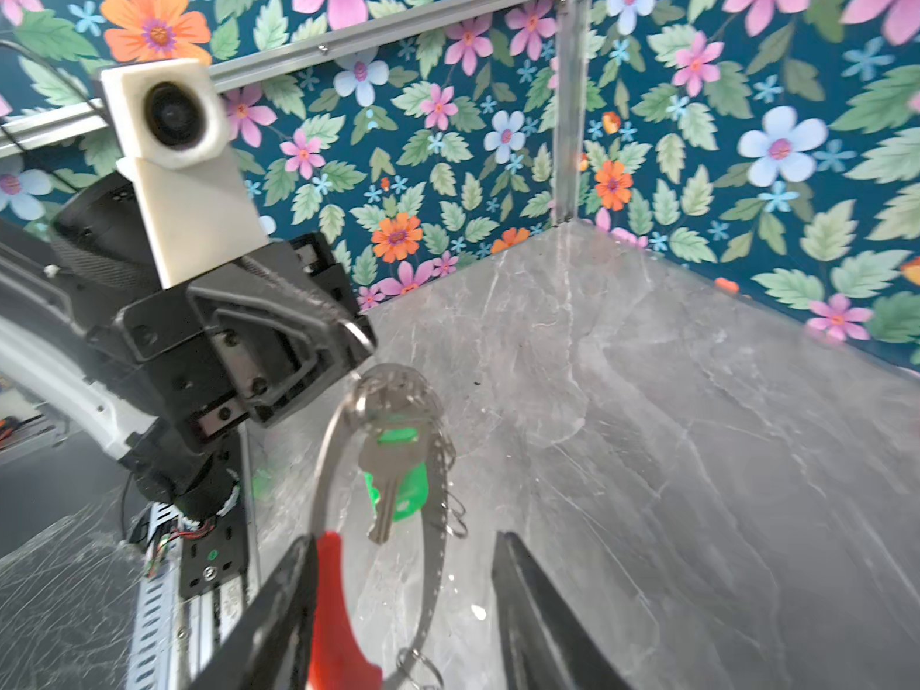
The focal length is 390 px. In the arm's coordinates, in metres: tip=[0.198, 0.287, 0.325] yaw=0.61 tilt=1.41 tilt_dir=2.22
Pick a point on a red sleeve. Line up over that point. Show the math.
Red sleeve: pixel (335, 614)
Going straight down, the gripper lands: below the image
Offset right in the image ~ -0.012 m
Offset up in the image ~ -0.015 m (measured parallel to the ground, though from here the point appears above the landing spot)
Image right, in the arm's axes = (cos(yaw), sin(yaw)) = (cos(0.61), sin(0.61)) = (0.820, 0.573)
Image up, in the arm's axes = (-sin(yaw), cos(yaw)) = (-0.573, 0.820)
Move = offset right * image right + offset up * image up = -0.012 * (0.820, 0.573) + (-0.015) * (-0.573, 0.820) = (-0.001, -0.019) m
Target = tip + move = (0.198, 0.287) + (-0.001, -0.019) = (0.197, 0.268) m
Length of the move = sqrt((-0.001)**2 + (-0.019)**2) = 0.019 m
Lined up already (within 0.02 m)? 0.019 < 0.02, so yes
